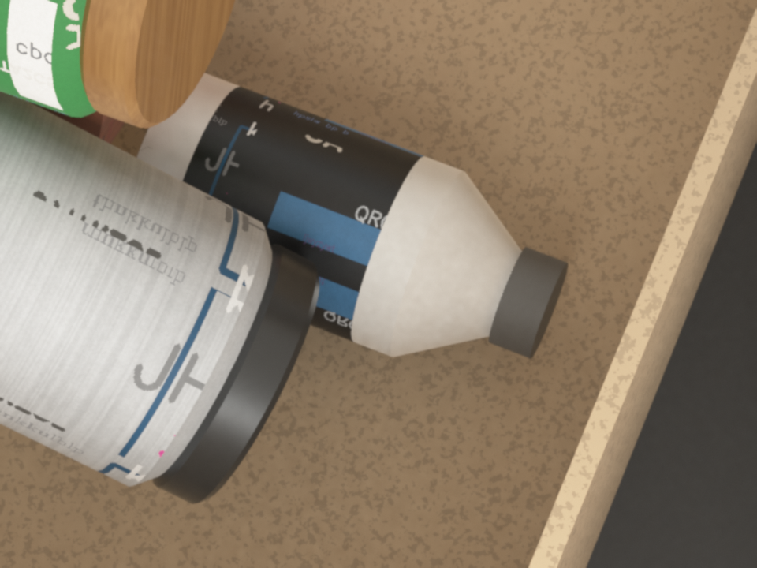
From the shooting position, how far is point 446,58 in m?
0.813

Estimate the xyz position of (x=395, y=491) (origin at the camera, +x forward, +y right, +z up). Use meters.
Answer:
(0.769, 0.005, -0.062)

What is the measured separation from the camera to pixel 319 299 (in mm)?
744

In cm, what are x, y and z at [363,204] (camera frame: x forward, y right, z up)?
(73.6, -0.4, 2.2)

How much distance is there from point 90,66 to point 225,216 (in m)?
0.083

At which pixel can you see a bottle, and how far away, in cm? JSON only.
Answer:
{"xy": [363, 223], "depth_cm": 73.5}

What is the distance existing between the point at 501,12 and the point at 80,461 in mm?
212

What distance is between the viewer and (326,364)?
2.566 ft

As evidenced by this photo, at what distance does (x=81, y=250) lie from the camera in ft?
2.197

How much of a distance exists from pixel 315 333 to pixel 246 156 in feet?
0.229

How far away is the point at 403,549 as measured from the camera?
763 mm

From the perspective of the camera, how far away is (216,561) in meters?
0.763

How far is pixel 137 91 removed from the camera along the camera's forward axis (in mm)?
635

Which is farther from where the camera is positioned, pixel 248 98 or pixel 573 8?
pixel 573 8

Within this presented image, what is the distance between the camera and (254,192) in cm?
73.9

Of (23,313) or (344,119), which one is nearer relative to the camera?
(23,313)

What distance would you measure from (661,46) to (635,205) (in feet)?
0.177

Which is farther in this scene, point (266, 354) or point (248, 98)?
point (248, 98)
